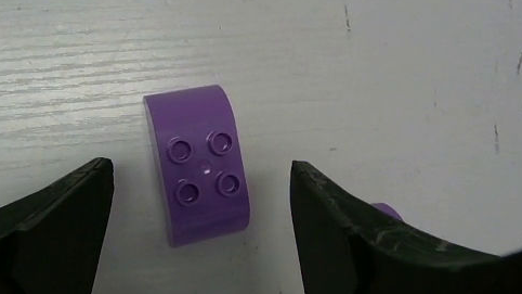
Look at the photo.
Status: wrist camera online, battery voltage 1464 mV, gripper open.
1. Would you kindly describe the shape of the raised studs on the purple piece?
The raised studs are round, like small rings.
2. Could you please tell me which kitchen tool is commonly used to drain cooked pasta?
A colander
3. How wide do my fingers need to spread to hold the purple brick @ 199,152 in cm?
3.1 cm
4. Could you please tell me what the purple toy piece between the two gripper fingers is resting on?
It is resting on a pale, whitish surface with visible grain lines.
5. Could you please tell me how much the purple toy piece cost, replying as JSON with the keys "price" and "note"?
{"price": null, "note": "The price cannot be told from the photo."}
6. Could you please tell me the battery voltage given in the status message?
1464 mV
